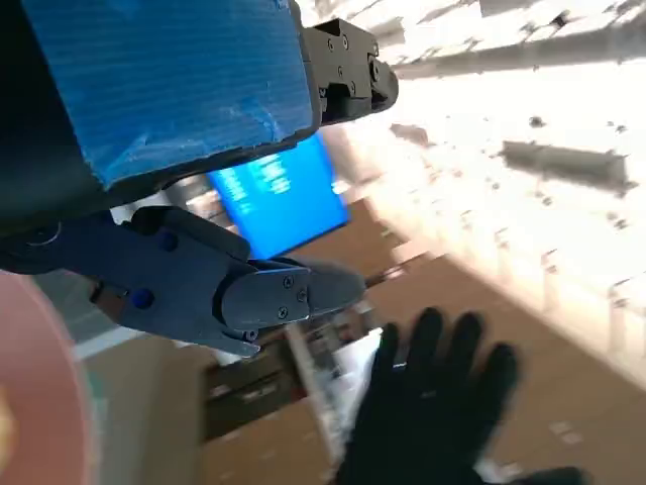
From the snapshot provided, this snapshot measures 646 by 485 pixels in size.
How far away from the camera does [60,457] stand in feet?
0.809

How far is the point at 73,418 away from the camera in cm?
26.0

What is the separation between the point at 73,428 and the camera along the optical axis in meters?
0.257

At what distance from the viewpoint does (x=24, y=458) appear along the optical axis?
24.3 cm

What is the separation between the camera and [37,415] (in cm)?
25.7

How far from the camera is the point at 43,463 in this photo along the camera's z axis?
0.243m
